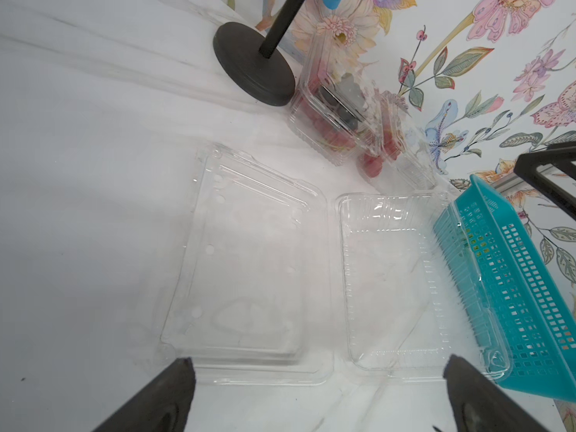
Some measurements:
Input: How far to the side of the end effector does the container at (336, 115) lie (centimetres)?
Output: Compared with the fingertips, the container at (336, 115) sits off to the side by 1.8 centimetres right.
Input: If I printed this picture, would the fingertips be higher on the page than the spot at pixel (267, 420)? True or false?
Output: True.
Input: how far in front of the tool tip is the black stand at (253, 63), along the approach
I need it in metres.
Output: The axial distance from the jaws to the black stand at (253, 63) is 0.299 metres.
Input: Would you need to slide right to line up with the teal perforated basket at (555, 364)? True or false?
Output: true
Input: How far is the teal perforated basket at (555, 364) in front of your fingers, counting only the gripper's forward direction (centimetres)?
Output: Counting only the direction the gripper points, the teal perforated basket at (555, 364) is ahead of the jaw tips by 16.0 centimetres.
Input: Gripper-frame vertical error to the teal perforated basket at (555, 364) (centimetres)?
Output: The up/down move of the end effector in its own frame that lines it up with the teal perforated basket at (555, 364) is 21.3 centimetres down.
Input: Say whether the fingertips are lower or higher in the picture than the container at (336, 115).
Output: The fingertips are lower in the picture.
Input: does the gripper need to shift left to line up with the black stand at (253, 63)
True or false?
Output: true
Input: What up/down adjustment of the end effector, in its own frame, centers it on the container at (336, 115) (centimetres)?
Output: For the arm to point straight at the container at (336, 115), its up/down shift in the gripper's frame is 5.9 centimetres up.
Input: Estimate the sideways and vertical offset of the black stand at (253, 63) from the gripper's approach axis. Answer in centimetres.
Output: In the gripper frame, pointing the fingers straight at the black stand at (253, 63) calls for a shift of 8.1 centimetres left and 11.0 centimetres up.
